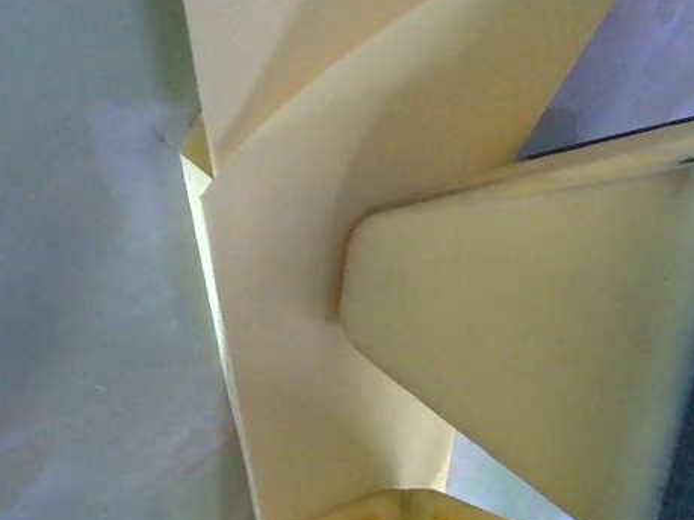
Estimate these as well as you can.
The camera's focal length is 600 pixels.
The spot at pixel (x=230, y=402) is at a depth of 7.0 cm.
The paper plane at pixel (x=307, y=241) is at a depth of 6.9 cm.
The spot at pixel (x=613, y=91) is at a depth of 11.6 cm.
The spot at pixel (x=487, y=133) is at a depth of 8.1 cm.
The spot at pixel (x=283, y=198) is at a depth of 6.6 cm.
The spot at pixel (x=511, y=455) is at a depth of 5.6 cm.
